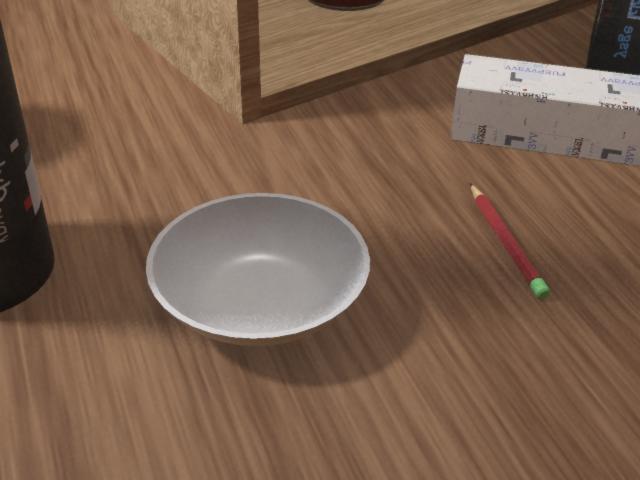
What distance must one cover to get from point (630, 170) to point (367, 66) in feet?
0.63

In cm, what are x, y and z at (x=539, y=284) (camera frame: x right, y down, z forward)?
(11.1, 2.3, 44.6)

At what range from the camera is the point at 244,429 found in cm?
38.1

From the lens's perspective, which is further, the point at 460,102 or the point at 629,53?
the point at 629,53

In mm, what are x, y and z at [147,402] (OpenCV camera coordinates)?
(-77, 72, 392)

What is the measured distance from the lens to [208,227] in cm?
46.0

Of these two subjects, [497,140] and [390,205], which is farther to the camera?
[497,140]

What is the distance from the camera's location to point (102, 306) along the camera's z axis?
439mm

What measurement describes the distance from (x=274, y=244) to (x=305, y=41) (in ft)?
0.74

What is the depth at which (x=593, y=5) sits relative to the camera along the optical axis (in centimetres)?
72.7

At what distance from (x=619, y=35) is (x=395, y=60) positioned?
0.497 ft

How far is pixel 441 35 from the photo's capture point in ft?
2.12

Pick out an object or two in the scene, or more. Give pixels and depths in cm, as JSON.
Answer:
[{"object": "pencil", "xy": [511, 245], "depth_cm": 47.1}]

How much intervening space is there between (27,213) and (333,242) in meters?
0.15

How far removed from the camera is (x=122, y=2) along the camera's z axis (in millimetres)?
675

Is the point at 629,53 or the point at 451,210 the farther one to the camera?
the point at 629,53

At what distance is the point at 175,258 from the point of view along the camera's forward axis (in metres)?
0.44

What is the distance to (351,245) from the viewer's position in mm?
443
